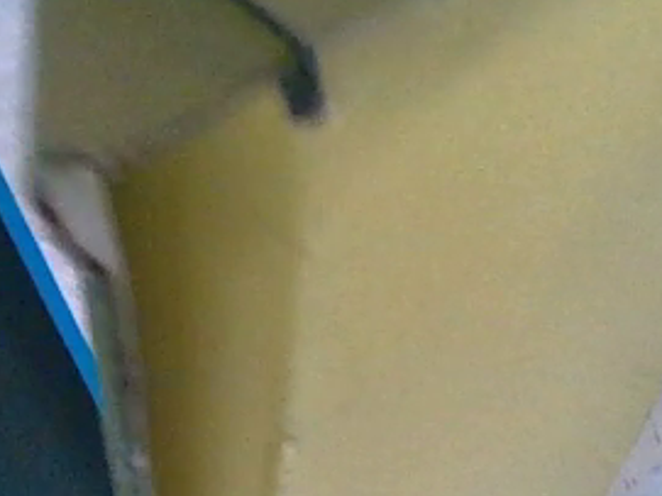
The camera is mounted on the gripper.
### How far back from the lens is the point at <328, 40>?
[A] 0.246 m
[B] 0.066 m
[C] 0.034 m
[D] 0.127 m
B

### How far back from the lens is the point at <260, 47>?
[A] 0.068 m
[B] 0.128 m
A

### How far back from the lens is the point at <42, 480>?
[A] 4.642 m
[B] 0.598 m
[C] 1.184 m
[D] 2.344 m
B

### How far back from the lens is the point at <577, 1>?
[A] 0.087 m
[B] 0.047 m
A

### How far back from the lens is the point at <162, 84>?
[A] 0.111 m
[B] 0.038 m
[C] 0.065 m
C

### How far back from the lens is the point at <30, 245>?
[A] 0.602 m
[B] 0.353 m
A

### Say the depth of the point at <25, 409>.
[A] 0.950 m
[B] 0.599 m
B

